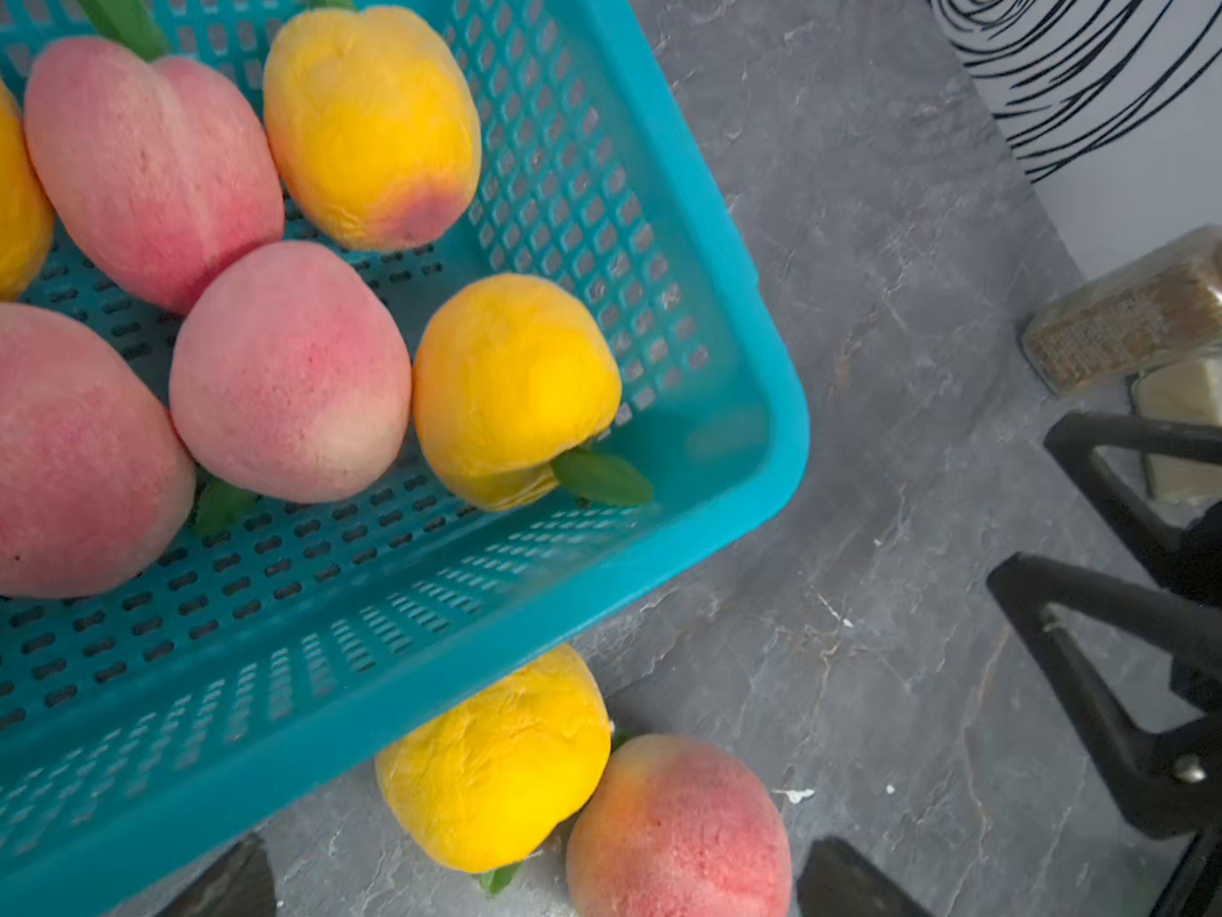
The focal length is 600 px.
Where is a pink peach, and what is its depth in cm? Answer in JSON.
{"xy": [146, 142], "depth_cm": 17.0}
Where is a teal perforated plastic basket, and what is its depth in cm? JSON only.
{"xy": [52, 746], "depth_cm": 19.4}
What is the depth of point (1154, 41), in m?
0.397
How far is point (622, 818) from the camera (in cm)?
20.3
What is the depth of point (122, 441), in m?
0.165
